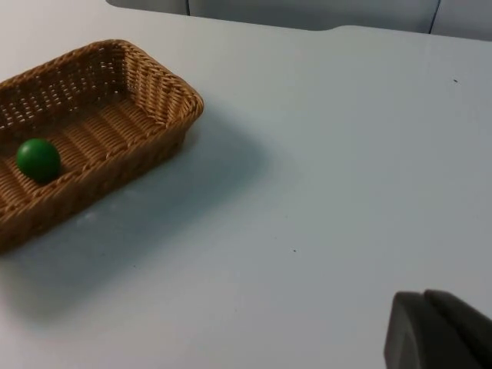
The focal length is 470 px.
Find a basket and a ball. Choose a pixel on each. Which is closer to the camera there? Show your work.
Basket: at (165, 95), depth ≈ 54.5 cm
Ball: at (38, 159), depth ≈ 48.2 cm
Depths: 48.2 < 54.5
Answer: ball
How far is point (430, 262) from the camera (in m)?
0.442
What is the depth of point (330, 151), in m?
0.544
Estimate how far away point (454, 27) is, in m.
0.722
